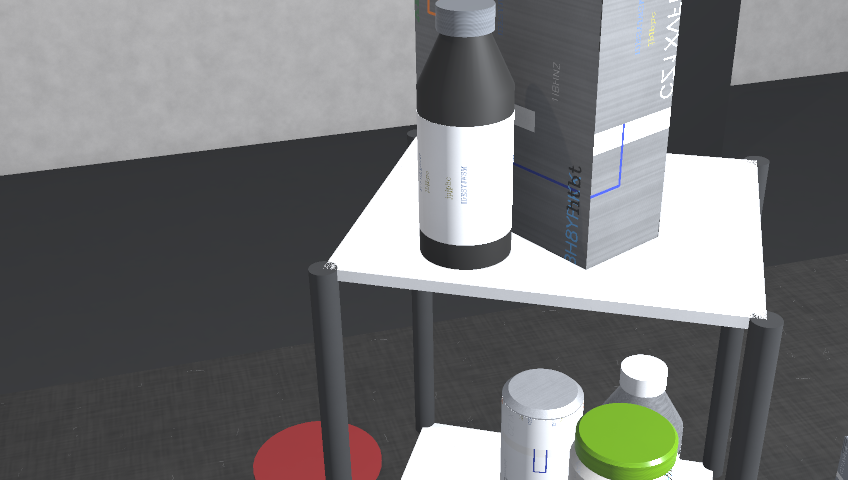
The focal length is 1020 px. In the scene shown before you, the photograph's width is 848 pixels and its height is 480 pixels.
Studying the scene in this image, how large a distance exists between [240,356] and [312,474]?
0.625 ft

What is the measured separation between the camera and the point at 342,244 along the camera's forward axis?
0.581 m

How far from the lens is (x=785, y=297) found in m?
1.025

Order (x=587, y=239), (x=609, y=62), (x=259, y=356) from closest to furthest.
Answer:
(x=609, y=62) → (x=587, y=239) → (x=259, y=356)

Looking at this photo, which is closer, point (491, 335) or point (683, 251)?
point (683, 251)

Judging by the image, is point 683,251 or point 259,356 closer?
point 683,251

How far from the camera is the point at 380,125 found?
3.424 meters

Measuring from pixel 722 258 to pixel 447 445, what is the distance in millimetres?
337

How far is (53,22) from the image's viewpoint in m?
2.987

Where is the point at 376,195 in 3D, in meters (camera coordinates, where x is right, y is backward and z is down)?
(-0.030, -0.638, -0.028)

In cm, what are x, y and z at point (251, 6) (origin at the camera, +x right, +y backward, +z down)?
(-52.9, -312.7, -71.6)

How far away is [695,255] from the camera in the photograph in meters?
0.562

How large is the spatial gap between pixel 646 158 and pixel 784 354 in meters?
0.468

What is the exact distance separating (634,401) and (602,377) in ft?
0.823

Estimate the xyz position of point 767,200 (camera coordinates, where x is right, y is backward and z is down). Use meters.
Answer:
(0.972, -2.886, -0.112)

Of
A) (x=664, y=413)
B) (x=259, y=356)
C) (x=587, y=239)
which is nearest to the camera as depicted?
(x=587, y=239)

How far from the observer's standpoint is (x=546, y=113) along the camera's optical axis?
1.755 feet

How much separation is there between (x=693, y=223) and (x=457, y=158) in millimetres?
162

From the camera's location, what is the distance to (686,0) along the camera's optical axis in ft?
9.176

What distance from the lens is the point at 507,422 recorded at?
65.9cm

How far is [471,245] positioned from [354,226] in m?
0.087

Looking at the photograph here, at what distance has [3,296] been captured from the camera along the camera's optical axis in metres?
2.494
